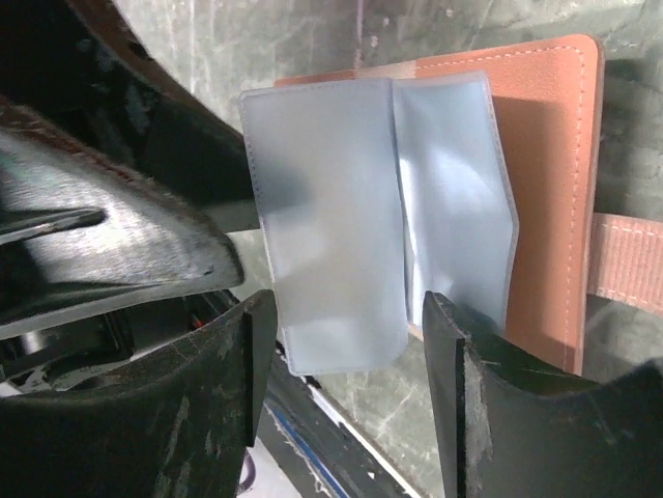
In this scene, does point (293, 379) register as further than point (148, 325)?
No

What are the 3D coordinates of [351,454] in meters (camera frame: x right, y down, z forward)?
(0.012, 0.122, 0.266)

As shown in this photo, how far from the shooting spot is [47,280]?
128 mm

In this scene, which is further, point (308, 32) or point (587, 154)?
point (308, 32)

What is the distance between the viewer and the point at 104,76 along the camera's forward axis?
0.149 m

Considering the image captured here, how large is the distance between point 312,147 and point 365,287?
1.88 inches

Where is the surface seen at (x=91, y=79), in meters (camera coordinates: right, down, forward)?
(-0.078, -0.055, 0.152)

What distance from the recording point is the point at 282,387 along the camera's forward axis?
32.6 centimetres

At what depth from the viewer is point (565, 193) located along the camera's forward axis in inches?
4.13

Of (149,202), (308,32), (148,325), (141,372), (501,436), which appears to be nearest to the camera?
(501,436)

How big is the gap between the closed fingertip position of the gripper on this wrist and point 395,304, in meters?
0.015

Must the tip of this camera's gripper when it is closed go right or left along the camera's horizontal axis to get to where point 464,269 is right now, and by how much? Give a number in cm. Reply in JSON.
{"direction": "right", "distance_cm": 3.2}

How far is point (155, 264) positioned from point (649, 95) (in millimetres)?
122

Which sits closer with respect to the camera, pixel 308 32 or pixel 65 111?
pixel 65 111

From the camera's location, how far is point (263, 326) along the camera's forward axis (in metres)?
0.133

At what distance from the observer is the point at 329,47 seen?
18.6cm

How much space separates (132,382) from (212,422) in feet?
0.068

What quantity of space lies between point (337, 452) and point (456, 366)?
21.7 centimetres

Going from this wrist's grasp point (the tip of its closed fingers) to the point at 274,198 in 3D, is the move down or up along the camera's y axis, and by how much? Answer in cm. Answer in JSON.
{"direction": "up", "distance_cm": 3.3}

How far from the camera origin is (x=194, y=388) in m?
0.081

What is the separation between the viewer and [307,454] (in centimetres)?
31.4

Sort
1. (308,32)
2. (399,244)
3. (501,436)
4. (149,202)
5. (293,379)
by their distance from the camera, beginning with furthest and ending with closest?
(293,379) → (308,32) → (399,244) → (149,202) → (501,436)

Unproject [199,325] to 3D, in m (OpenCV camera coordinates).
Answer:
(-0.119, 0.069, 0.417)

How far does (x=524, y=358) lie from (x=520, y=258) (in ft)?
0.139

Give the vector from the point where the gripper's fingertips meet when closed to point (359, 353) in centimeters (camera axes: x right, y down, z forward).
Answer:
(0.4, 1.8, 0.6)

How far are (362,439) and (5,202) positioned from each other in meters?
0.204

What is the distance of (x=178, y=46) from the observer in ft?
1.059
